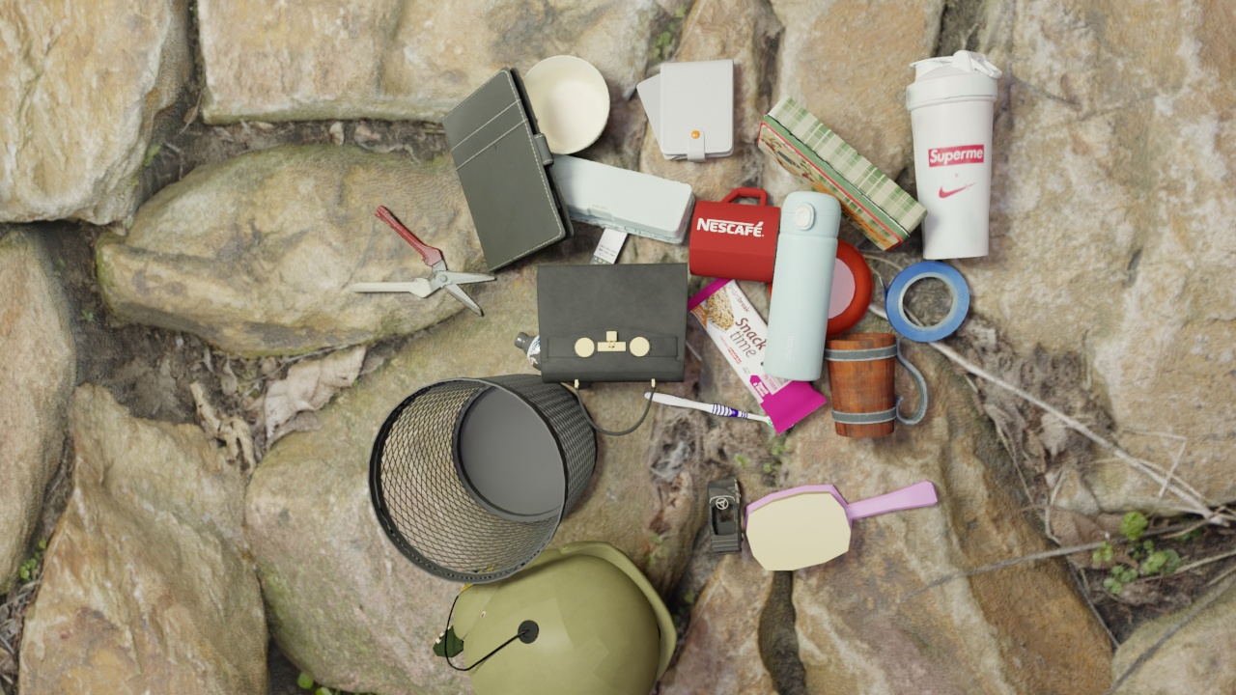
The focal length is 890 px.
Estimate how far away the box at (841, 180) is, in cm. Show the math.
Edges: (766, 114), (910, 234)
Actual size ≈ 21.0 cm
Apparent size = sqrt((910 - 766)^2 + (234 - 114)^2) = 187 px
Depth = focal length * actual size / apparent size = 890 * 21.0 / 187 = 99.9 cm
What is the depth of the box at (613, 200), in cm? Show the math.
Edges: (549, 169), (694, 203)
Actual size ≈ 18.0 cm
Apparent size = sqrt((694 - 549)^2 + (203 - 169)^2) = 149 px
Depth = focal length * actual size / apparent size = 890 * 18.0 / 149 = 107.5 cm
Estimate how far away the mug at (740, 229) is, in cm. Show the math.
Edges: (740, 187), (740, 280)
Actual size ≈ 11.0 cm
Apparent size = 280 - 187 = 93 px
Depth = focal length * actual size / apparent size = 890 * 11.0 / 93 = 105.3 cm
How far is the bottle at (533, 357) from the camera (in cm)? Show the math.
Edges: (517, 335), (578, 390)
Actual size ≈ 10.3 cm
Apparent size = sqrt((578 - 517)^2 + (390 - 335)^2) = 82 px
Depth = focal length * actual size / apparent size = 890 * 10.3 / 82 = 111.8 cm
